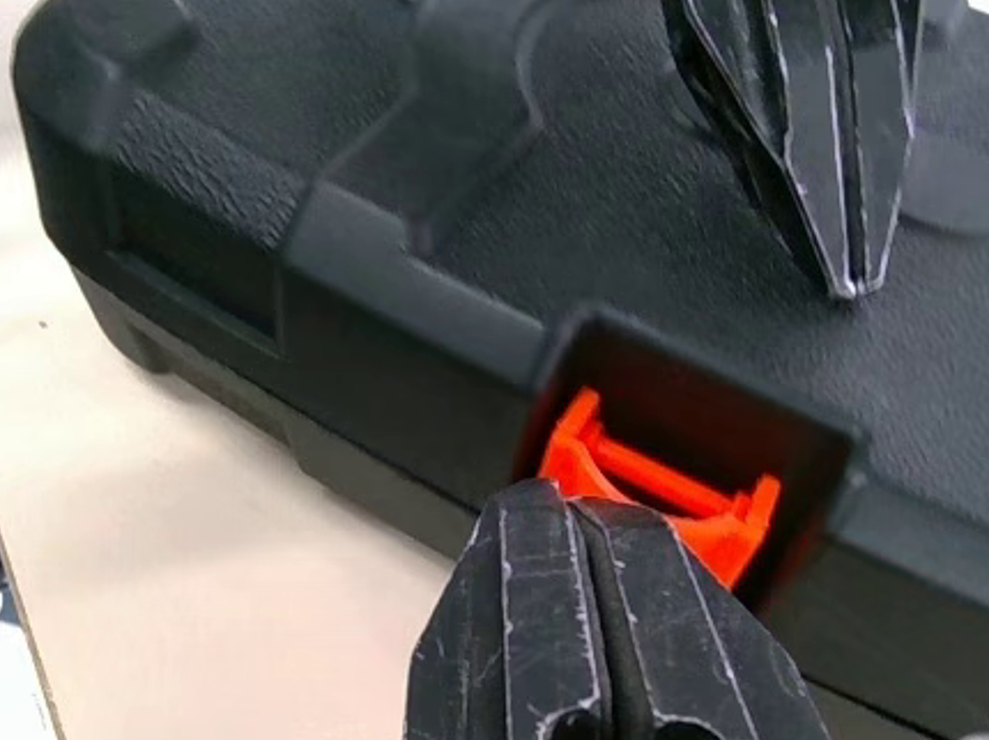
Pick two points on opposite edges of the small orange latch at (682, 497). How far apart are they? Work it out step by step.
True size ≈ 3.0 cm
Opposite edges: (551, 432), (765, 539)
Size in pixels = √((765 − 551)² + (539 − 432)²) = 239 px
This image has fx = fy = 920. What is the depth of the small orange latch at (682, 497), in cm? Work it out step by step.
Depth = focal length × true size / size in pixels = 920 × 3.0 / 239 = 11.5 cm
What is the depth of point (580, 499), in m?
0.10
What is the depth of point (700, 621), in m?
0.07
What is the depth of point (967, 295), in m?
0.13
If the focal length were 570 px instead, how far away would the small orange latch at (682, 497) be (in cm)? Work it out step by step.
Depth = focal length × true size / size in pixels = 570 × 3.0 / 239 = 7.2 cm
